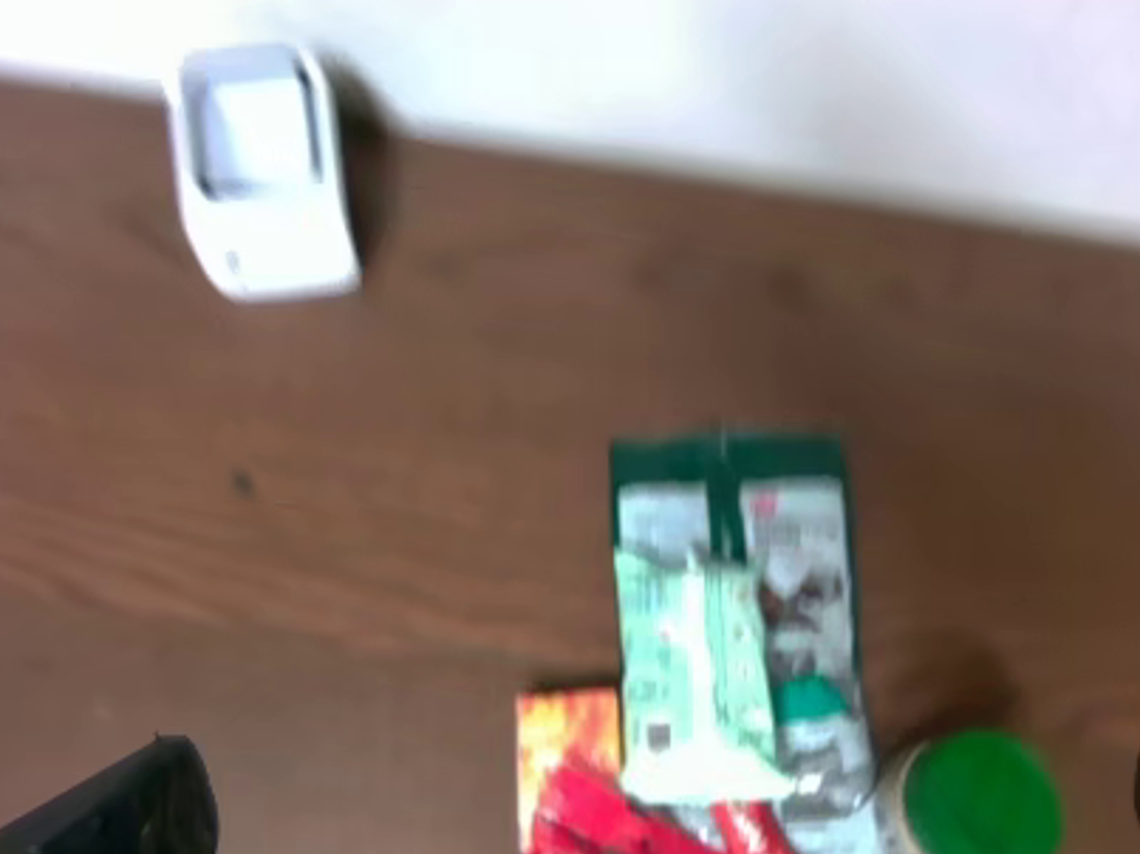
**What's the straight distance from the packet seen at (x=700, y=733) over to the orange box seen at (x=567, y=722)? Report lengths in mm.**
67 mm

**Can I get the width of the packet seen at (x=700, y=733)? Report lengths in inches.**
2.9 in

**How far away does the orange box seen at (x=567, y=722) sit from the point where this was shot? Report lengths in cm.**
46.1 cm

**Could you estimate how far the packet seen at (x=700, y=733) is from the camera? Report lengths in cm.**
44.7 cm

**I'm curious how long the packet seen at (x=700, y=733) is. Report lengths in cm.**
11.9 cm

